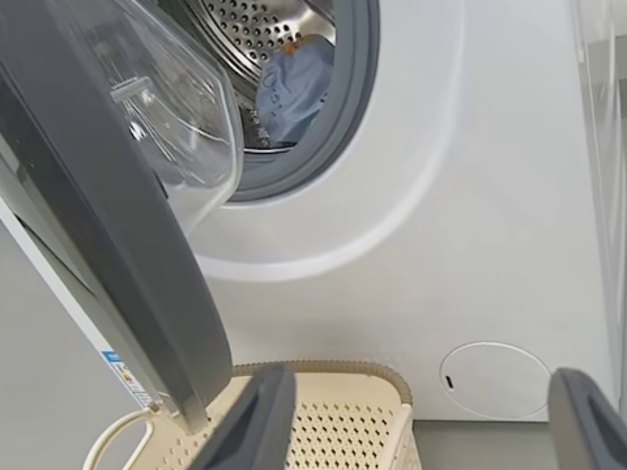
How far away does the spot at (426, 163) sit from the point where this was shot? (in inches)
18.6 inches.
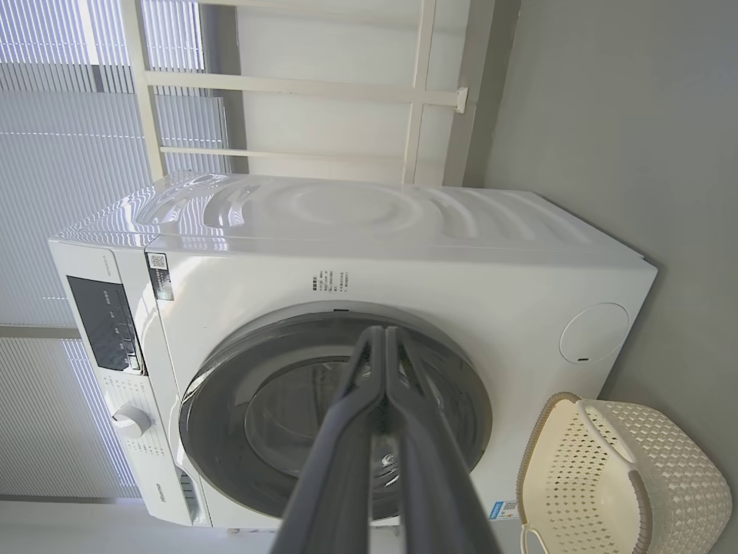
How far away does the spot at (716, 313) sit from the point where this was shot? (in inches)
16.6 inches.
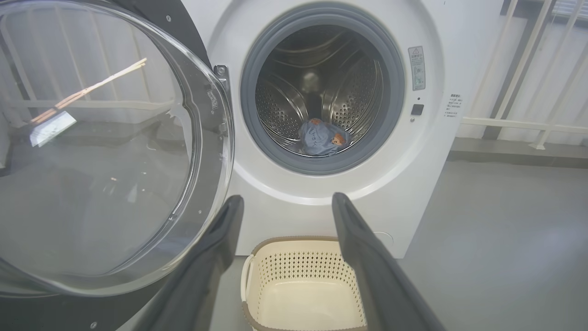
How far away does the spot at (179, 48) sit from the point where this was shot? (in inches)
9.0 inches.
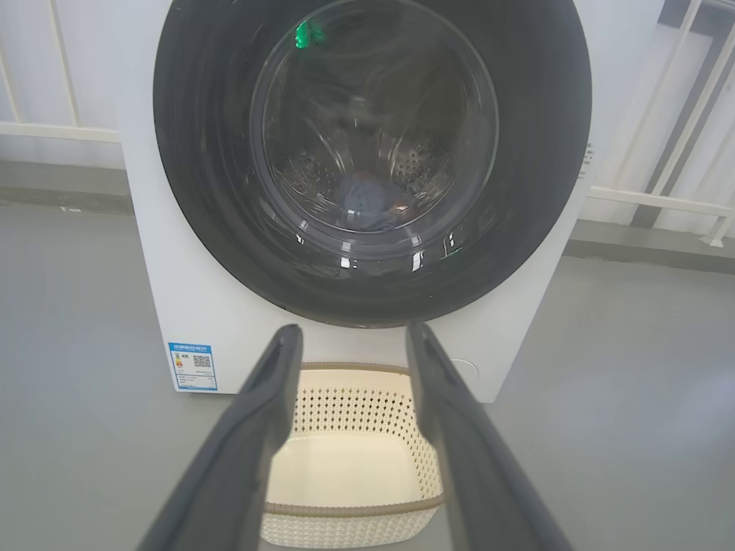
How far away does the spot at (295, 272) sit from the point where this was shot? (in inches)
18.7 inches.
